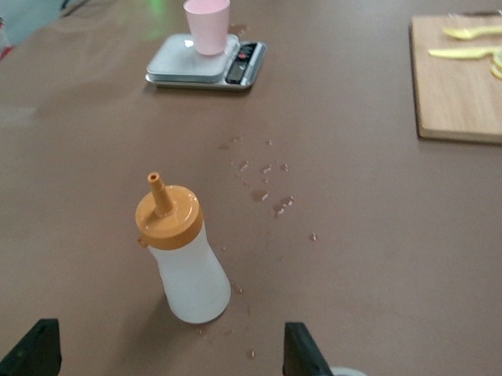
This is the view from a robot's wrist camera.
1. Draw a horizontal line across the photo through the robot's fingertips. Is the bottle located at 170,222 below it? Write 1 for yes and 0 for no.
0
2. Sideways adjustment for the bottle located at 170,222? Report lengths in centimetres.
Left: 1.0 cm
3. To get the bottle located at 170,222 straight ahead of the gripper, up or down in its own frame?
Up
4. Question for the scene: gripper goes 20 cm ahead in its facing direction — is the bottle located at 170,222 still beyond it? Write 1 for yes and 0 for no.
0
